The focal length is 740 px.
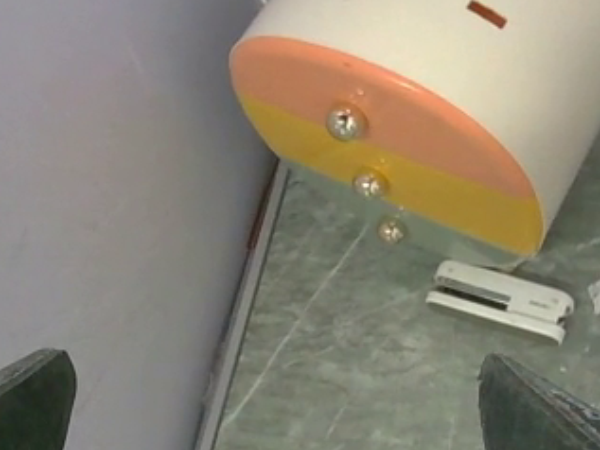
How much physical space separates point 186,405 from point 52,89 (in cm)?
29.5

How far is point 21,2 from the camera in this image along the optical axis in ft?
1.375

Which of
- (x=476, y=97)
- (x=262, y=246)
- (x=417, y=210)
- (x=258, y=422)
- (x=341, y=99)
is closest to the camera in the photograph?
(x=476, y=97)

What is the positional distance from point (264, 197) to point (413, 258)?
17.2cm

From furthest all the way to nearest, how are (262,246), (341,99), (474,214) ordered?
(262,246) → (474,214) → (341,99)

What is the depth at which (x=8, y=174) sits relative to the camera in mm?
417

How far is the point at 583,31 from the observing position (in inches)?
16.77

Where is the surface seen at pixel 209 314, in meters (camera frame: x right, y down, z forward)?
(-0.079, 0.078, 0.641)

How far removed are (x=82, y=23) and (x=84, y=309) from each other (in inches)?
7.12

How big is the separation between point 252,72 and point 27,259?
7.04 inches

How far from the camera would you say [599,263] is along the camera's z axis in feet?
1.869

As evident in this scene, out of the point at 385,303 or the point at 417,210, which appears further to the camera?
the point at 385,303

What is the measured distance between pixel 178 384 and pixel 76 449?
0.418 ft

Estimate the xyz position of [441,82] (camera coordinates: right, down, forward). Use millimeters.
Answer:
(74, -74, 391)

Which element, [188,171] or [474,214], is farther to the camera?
[188,171]

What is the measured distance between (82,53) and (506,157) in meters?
0.264

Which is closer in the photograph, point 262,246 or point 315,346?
point 315,346

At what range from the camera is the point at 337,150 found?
1.660 ft

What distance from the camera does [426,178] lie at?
1.538ft

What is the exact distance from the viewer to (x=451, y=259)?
0.582m

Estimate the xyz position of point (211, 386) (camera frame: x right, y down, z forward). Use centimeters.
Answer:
(-7.8, 14.2, 64.1)

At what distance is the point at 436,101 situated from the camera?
15.38 inches

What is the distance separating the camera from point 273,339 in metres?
0.628
